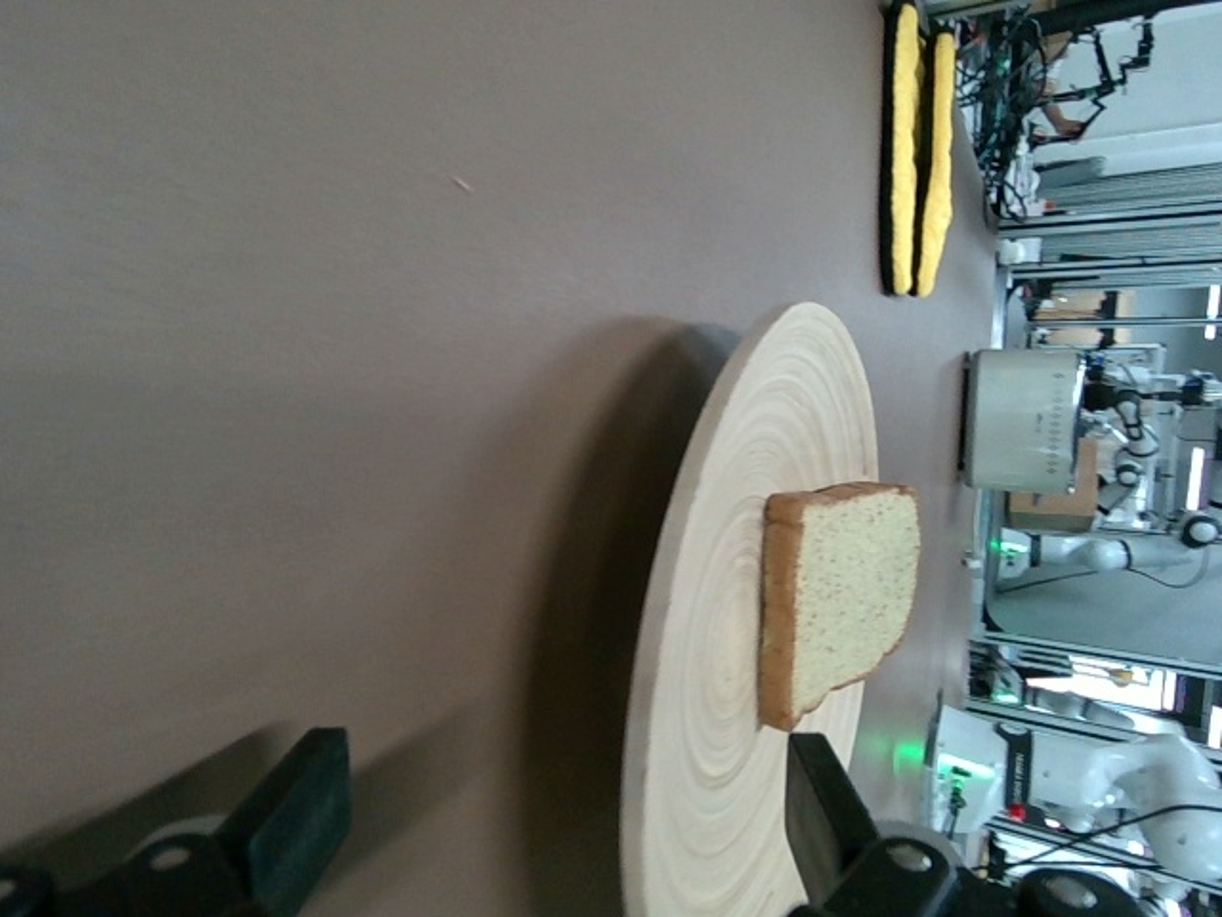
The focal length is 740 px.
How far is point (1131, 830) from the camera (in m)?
1.065
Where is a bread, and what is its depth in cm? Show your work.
Pixel: (842, 545)
Edges: (836, 686), (843, 486)
Size in the image = √((843 - 836)² + (686 - 486)²) = 200 px
Physical size ≈ 10.7 cm
Distance from the camera = focal length × physical size / size in the image = 740 × 10.7 / 200 = 39.6 cm
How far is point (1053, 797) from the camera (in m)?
1.128
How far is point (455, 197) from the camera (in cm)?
17.8
